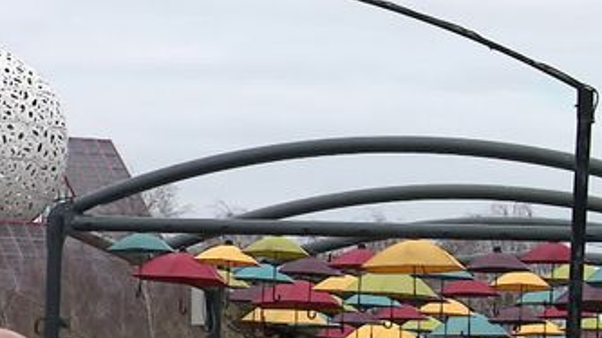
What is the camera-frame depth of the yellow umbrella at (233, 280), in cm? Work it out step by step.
Edge pixels: (218, 269), (245, 288)
Actual size parallel to the image plane ~ 38.9 cm
Apparent size = sqrt((245 - 218)**2 + (288 - 269)**2) = 33 px
Focal length ~ 2250 px
Depth = focal length * actual size / apparent size = 2250 * 38.9 / 33 = 2652.3 cm
